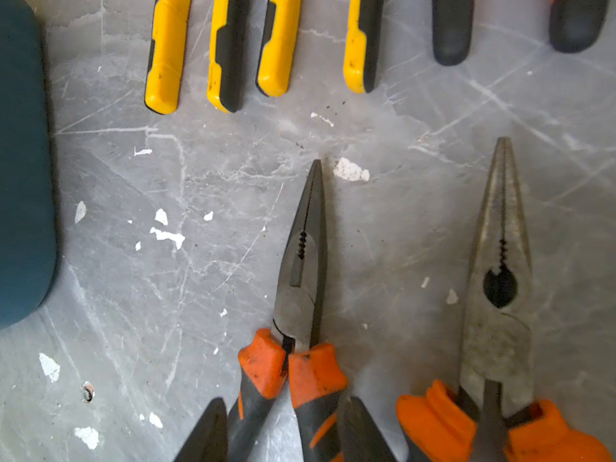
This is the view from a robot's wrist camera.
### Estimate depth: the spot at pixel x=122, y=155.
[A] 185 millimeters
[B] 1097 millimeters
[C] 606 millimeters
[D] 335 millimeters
A

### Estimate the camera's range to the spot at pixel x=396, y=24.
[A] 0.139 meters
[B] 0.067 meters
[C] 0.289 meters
A

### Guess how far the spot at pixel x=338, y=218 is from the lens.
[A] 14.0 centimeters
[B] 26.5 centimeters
A

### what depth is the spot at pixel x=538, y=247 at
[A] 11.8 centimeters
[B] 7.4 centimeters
A

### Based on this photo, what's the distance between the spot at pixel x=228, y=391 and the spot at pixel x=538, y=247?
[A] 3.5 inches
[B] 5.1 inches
B

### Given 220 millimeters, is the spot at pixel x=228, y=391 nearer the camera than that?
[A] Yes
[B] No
A

